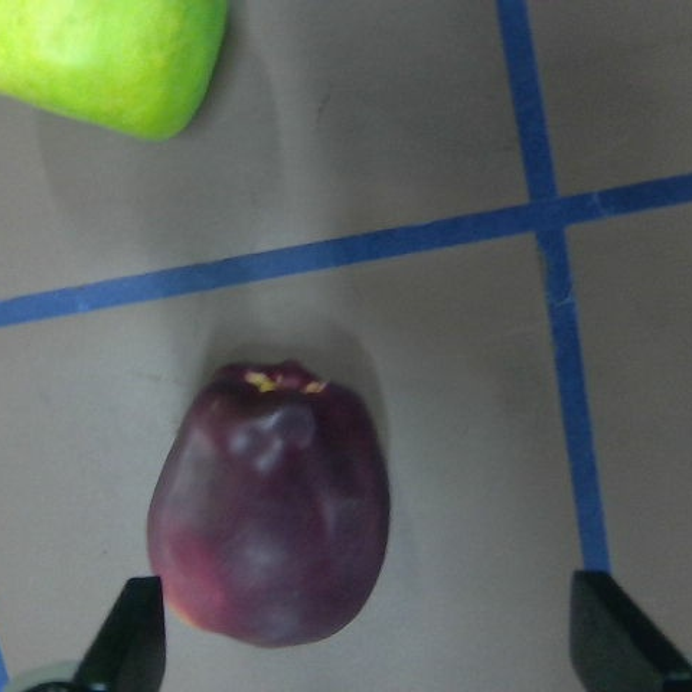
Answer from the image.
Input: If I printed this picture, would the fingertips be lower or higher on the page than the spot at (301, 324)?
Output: The fingertips are lower in the picture.
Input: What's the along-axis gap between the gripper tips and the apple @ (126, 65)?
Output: 0.030 m in the pointing direction.
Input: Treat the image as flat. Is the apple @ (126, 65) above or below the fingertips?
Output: The apple @ (126, 65) appears above the fingertips in the image.
